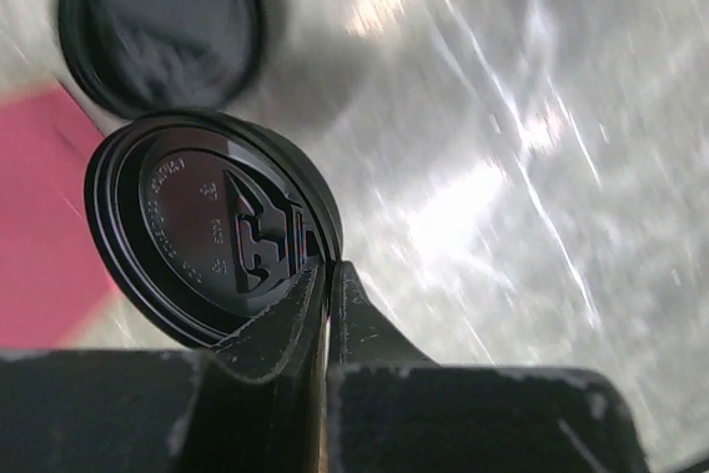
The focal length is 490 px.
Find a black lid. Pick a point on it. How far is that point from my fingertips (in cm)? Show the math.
Where the fingertips would meet: pixel (333, 269), depth ≈ 14.9 cm
Black lid: pixel (161, 14), depth ≈ 20.7 cm
Forward = object depth − fingertip depth = 20.7 − 14.9 = 5.8 cm
Right of the fingertips ≈ -7.6 cm
Down from the fingertips ≈ -10.2 cm
Distance = √(forward² + right² + down²) = √(5.8² + (-7.6)² + (-10.2)²) = 14.0 cm
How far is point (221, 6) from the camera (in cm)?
20.5
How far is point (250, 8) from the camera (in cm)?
20.6
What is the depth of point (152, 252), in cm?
16.9
